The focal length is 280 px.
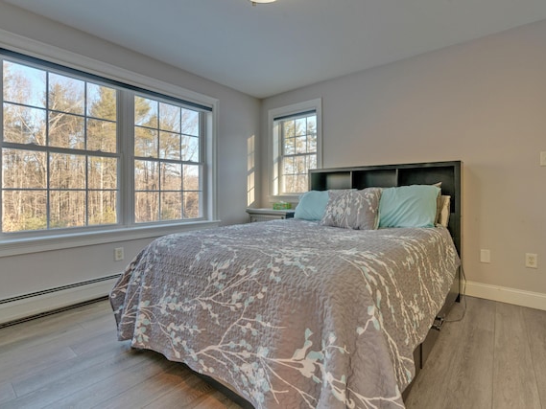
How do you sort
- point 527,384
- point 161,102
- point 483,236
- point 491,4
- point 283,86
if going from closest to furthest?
point 527,384 → point 491,4 → point 483,236 → point 161,102 → point 283,86

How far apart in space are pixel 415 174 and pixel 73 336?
3.20 metres

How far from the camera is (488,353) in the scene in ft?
5.49

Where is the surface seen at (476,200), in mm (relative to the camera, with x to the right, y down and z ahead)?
(1888, -36, 2612)

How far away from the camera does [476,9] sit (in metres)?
2.16

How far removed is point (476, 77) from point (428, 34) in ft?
1.96

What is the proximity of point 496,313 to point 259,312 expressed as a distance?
2.21 metres

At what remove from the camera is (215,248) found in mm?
1452

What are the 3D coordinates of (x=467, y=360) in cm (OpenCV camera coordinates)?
(111, 89, 161)

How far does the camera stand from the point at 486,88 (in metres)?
2.54

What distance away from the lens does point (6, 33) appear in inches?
83.0

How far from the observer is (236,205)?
157 inches

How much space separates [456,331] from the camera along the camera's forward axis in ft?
6.42

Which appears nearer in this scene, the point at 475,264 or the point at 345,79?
the point at 475,264

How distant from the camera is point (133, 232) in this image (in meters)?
2.88

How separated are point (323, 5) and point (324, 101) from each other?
1.48m

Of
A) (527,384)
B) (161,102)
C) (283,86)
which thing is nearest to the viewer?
(527,384)

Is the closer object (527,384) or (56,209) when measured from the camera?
(527,384)

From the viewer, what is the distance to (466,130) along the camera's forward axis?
104 inches

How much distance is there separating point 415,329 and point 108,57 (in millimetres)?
3255

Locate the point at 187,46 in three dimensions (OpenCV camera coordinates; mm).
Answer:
(-831, -1541, 2743)

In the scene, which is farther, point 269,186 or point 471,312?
point 269,186

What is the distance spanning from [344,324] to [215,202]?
2.95 m
